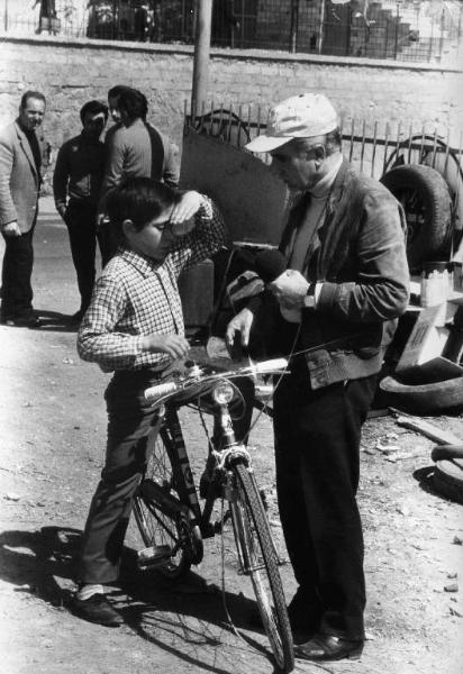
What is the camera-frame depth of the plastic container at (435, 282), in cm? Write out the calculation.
Opposite edges: (435, 263), (435, 305)
True size across the view ≈ 28.4 cm
Apparent size = 305 - 263 = 42 px
Focal length ≈ 1160 px
Distance from the camera = focal length × true size / apparent size = 1160 × 28.4 / 42 = 784.4 cm
